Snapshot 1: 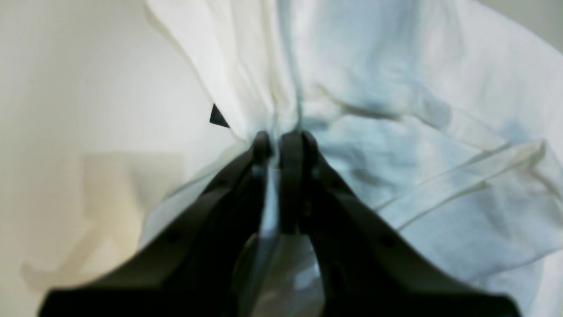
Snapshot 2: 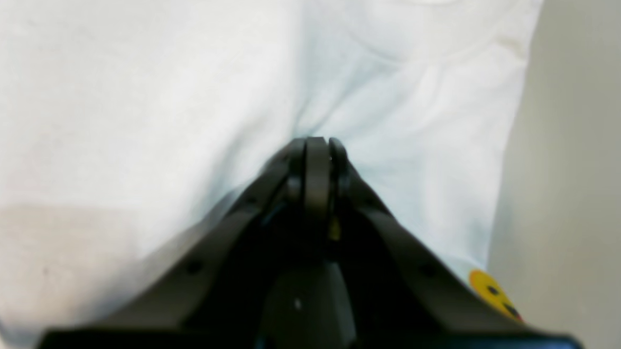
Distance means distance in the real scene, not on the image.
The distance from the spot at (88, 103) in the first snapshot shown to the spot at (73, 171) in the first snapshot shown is 3 centimetres.
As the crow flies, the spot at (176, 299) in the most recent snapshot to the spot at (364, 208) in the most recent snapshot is 5 centimetres.
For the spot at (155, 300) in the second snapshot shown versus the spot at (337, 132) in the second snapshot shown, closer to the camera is the spot at (155, 300) in the second snapshot shown.
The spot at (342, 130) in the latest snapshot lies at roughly 13 centimetres from the camera.
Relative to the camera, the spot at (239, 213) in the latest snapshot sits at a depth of 8 centimetres.
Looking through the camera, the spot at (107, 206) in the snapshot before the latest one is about 11 centimetres away.
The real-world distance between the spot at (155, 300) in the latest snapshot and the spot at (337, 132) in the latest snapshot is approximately 10 centimetres.
